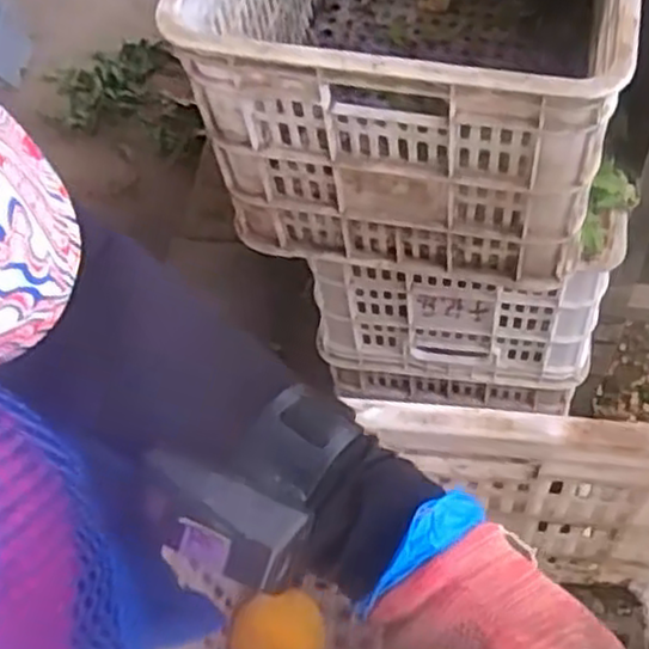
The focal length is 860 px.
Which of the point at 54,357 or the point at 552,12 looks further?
the point at 552,12

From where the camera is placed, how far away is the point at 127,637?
0.315 meters

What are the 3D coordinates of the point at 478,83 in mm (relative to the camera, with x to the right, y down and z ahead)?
(113, -173, 617)

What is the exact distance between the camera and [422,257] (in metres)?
0.864

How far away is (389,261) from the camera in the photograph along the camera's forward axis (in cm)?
85.5

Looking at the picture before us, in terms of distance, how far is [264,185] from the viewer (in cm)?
80.0

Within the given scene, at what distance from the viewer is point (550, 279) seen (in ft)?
2.694

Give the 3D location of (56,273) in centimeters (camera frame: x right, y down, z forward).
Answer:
(-9.8, -1.9, 34.3)

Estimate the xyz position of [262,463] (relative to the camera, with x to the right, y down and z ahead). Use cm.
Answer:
(-2.2, 5.5, 34.4)

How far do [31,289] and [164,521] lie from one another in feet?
0.320

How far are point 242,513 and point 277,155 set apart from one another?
1.593ft

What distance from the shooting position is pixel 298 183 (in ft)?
2.600

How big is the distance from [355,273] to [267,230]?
0.410 feet

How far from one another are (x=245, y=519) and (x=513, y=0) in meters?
0.913

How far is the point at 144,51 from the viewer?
2.132 meters

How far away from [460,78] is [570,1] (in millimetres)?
518

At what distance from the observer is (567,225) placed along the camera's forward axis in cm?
74.1

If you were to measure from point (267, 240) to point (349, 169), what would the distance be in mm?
158

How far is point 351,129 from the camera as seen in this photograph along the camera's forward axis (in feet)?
2.314
